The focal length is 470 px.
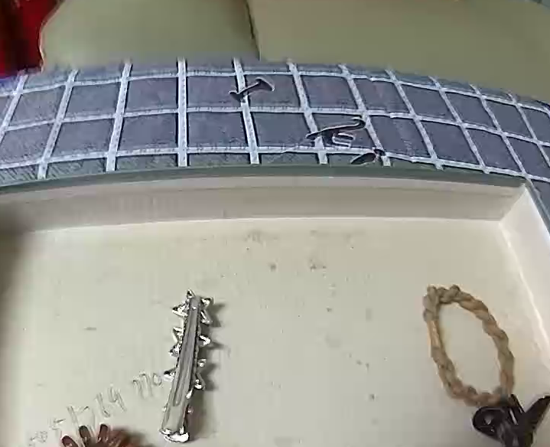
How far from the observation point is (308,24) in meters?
0.614

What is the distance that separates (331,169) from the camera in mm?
221

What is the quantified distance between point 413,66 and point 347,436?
51.4cm

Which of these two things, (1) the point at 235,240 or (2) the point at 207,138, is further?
(2) the point at 207,138

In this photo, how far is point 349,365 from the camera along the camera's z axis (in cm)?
19.0

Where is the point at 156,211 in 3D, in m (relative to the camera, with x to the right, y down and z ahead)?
(-0.055, -0.006, 0.218)

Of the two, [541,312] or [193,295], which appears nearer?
[193,295]

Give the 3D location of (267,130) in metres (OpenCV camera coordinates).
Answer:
(-0.003, -0.055, 0.279)

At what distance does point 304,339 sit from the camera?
0.194 meters

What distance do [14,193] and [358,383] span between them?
173mm

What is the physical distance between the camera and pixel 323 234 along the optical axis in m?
0.232

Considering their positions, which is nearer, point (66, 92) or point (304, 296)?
point (304, 296)

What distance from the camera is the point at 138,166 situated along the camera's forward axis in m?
0.245

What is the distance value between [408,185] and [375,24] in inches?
19.59

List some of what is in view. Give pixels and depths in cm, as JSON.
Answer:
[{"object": "silver spiked clip", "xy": [187, 365], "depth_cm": 17.2}]

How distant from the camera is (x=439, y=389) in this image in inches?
7.43

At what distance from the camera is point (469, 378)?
19.5cm

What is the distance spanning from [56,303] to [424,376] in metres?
0.165
